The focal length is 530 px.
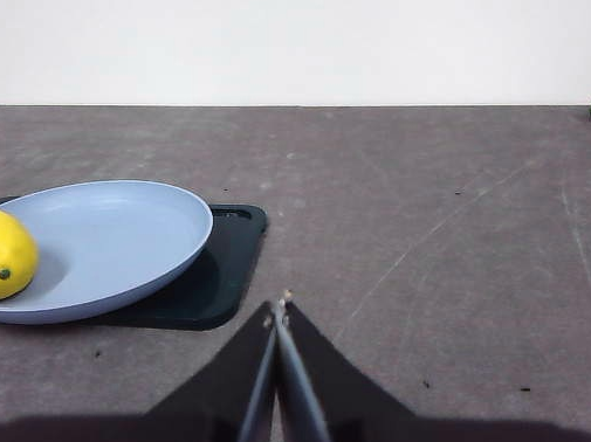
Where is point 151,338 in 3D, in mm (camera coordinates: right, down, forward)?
(-92, 76, 338)

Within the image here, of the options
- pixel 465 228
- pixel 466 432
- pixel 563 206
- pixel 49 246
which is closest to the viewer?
pixel 466 432

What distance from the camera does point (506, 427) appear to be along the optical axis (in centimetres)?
5.9

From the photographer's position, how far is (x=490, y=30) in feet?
2.369

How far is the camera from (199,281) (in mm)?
382

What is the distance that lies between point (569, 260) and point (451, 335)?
13.6cm

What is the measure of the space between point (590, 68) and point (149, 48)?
619 mm

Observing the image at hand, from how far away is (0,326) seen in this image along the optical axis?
349 mm

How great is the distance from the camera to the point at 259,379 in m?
0.093

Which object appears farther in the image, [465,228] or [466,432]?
[465,228]

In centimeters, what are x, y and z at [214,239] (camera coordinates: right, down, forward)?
(-6.7, 1.5, 43.7)

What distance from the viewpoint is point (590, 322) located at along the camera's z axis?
0.345 m

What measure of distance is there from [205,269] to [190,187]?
0.552 feet

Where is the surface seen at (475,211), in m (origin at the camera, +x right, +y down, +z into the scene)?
(0.161, -0.009, 0.480)

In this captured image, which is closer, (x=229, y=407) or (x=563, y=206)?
(x=229, y=407)

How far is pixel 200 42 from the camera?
0.761 metres

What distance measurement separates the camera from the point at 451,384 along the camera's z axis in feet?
0.988

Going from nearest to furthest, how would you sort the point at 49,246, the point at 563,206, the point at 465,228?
the point at 49,246
the point at 465,228
the point at 563,206

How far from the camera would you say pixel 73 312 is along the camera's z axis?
32.3cm

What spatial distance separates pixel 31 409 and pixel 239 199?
27.4 centimetres

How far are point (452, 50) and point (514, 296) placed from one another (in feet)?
1.551

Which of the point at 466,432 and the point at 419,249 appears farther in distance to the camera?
the point at 419,249

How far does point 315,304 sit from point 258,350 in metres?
0.267
